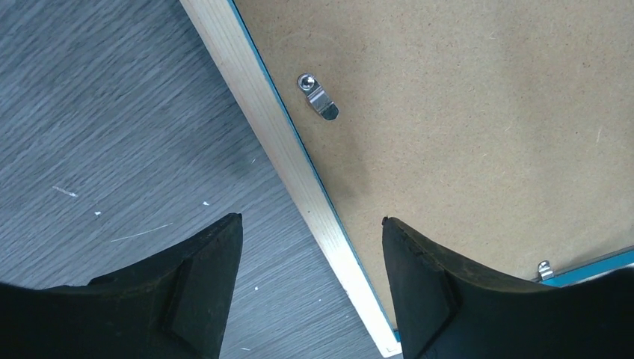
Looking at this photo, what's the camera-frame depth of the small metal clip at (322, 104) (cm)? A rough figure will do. 14
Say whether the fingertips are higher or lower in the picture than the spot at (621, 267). Higher
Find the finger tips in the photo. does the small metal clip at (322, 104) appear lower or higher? Higher
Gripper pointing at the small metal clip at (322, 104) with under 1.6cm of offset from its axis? No
